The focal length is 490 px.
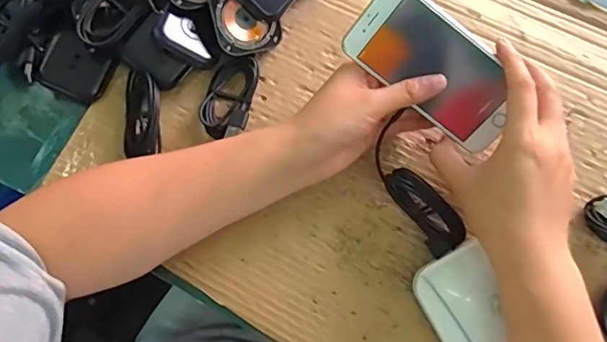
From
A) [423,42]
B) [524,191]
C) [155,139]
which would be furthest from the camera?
[155,139]

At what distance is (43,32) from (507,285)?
435 millimetres

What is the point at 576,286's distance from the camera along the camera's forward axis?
0.33 metres

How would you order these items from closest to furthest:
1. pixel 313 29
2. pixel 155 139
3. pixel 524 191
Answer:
1. pixel 524 191
2. pixel 155 139
3. pixel 313 29

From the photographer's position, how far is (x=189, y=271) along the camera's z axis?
16.02 inches

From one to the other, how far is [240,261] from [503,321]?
0.660ft

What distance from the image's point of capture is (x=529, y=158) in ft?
1.05

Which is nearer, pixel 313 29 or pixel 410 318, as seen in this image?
pixel 410 318

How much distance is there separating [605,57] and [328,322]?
0.34m

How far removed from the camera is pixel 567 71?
43.4 cm

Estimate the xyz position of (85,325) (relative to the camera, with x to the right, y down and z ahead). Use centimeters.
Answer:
(-43.2, 30.5, 98.8)

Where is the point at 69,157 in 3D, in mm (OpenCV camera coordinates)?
(-206, -12, 430)

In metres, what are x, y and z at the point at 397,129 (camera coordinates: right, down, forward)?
(0.078, -0.035, 0.410)

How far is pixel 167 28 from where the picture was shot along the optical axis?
39.9 centimetres

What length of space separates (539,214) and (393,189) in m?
0.11

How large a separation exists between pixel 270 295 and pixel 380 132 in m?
0.16

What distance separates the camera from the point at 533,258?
1.064 feet

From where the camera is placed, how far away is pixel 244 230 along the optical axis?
40.8 centimetres

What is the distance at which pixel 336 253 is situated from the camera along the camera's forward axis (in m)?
0.40

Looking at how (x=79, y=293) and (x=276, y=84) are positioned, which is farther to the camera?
(x=276, y=84)

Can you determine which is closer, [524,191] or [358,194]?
[524,191]

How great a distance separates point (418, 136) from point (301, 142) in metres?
0.12

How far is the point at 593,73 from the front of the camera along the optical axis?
432 mm
